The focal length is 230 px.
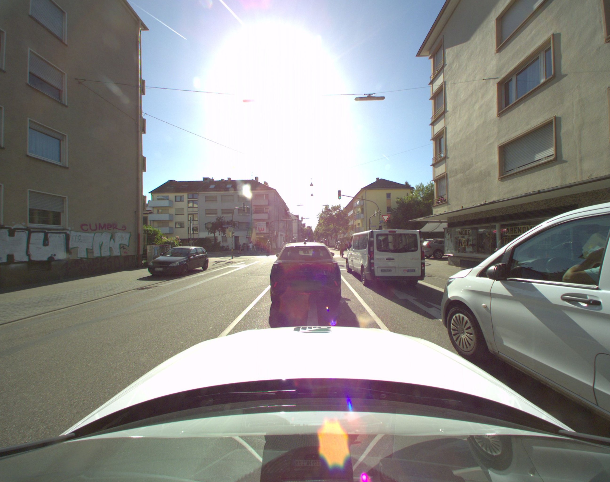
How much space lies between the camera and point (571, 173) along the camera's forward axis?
7.20 m

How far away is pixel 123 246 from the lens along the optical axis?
519 inches

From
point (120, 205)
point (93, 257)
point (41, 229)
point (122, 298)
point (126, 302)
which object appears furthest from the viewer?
point (120, 205)

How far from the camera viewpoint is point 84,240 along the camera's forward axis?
10.9 meters

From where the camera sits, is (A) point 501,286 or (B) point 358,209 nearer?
(A) point 501,286

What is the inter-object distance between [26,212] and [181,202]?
42.5 m

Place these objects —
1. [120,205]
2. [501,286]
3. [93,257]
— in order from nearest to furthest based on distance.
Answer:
[501,286] → [93,257] → [120,205]

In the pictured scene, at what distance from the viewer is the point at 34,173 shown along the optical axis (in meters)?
9.09

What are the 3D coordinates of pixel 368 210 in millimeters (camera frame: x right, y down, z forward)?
(12062, -6007, 46822)

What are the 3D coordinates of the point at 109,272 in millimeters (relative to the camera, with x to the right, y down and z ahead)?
(-10689, 1760, 12223)

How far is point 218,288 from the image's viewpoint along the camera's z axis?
7865mm

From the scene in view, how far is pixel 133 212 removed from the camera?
14000mm

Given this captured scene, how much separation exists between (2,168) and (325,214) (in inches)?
1954

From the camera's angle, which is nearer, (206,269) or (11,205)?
(11,205)

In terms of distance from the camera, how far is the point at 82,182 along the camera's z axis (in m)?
10.9

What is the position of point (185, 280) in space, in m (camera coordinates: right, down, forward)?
(-5.39, 1.75, 9.95)

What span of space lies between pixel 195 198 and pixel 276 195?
17409mm

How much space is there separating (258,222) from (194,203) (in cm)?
1576

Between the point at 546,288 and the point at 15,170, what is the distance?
1475cm

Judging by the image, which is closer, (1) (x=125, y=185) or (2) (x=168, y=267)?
(2) (x=168, y=267)

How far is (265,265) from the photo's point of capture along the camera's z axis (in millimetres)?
15884

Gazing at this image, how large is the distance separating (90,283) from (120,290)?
230cm

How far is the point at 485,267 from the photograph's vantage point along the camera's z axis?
2.49 metres
